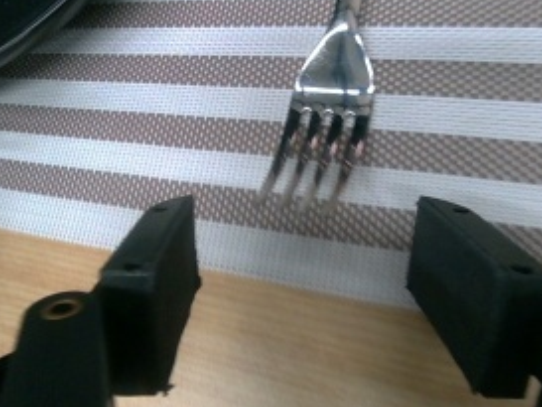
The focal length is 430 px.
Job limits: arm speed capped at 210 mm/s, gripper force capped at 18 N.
Give me the depth of the point @ (324, 122). Use centimeters. Digits only. -> 12.8
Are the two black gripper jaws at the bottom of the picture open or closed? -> The gripper jaws are open, with a wide gap between them.
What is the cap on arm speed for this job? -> 210 mm/s
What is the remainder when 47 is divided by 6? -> 5
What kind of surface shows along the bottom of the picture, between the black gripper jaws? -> It is a light brown surface that looks like wood.
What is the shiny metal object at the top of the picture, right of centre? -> A fork
